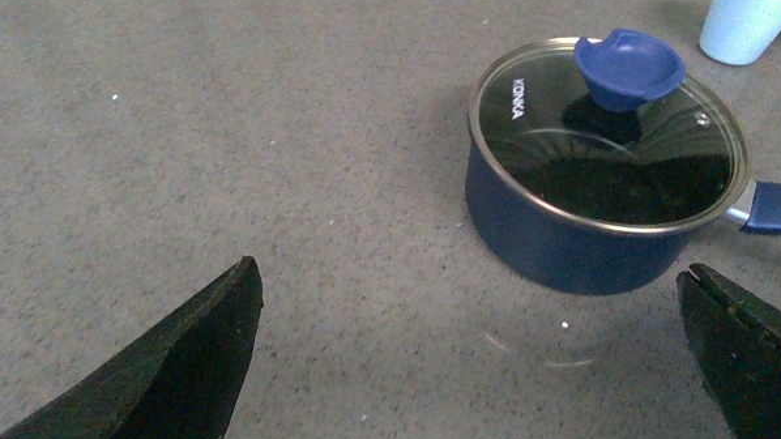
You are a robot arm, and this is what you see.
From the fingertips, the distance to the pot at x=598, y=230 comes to 186mm.
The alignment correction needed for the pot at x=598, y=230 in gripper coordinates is 85mm right and 91mm down.
